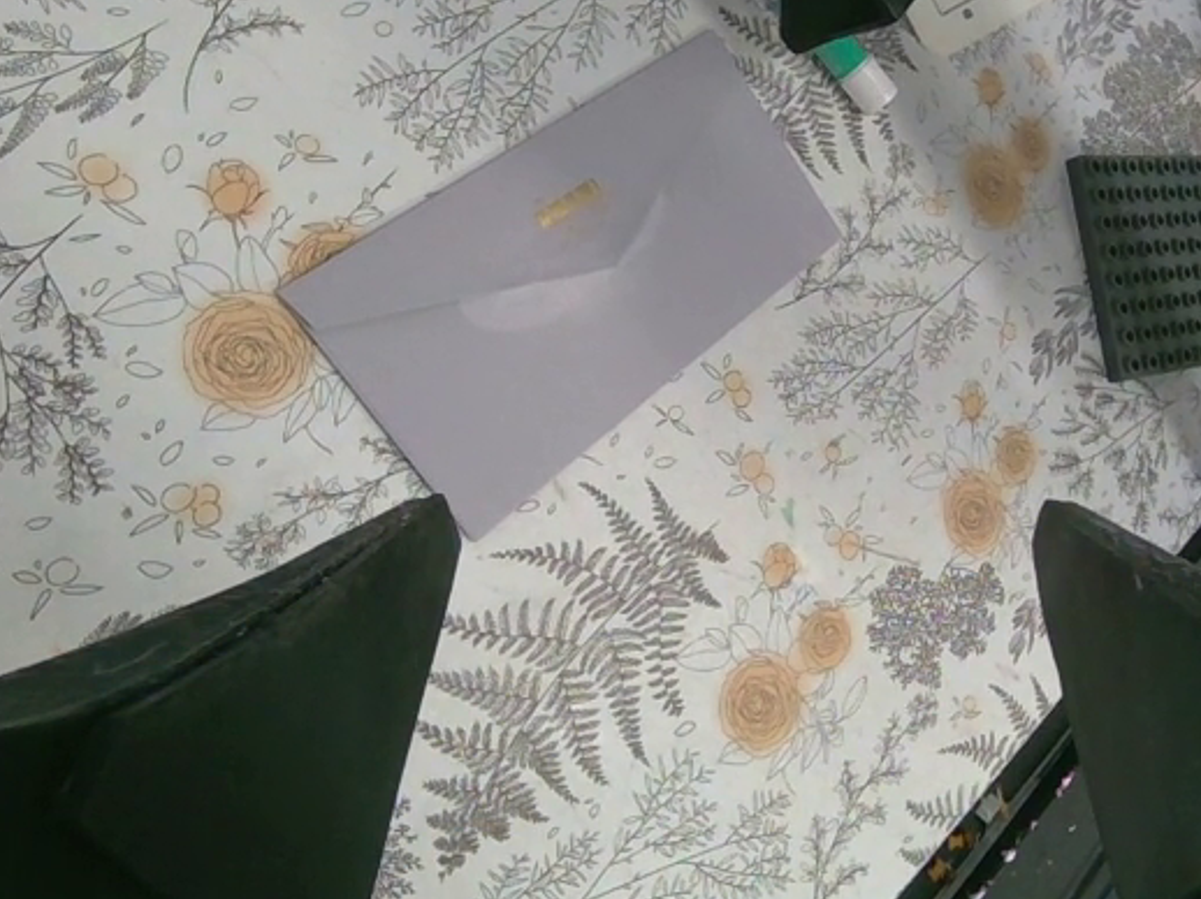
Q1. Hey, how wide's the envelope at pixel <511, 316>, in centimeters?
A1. 10.8 centimeters

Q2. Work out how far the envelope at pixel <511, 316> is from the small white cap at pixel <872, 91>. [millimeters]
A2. 209 millimeters

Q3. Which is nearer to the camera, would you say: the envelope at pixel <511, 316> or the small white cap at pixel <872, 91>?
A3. the envelope

